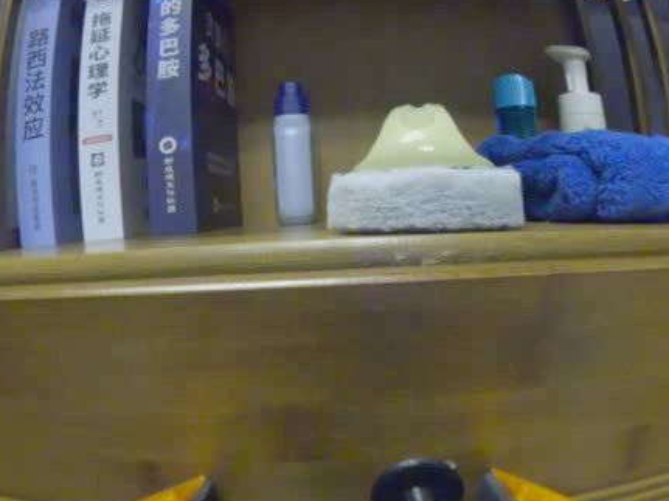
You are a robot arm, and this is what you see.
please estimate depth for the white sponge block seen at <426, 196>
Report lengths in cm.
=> Approx. 16.8 centimetres
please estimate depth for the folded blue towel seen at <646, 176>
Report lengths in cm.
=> Approx. 20.2 centimetres
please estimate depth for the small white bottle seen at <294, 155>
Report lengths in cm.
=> Approx. 40.6 centimetres
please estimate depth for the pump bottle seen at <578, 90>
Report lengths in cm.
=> Approx. 42.4 centimetres
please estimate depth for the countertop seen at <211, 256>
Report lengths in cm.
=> Approx. 15.5 centimetres
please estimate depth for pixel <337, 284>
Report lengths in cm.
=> Approx. 14.2 centimetres
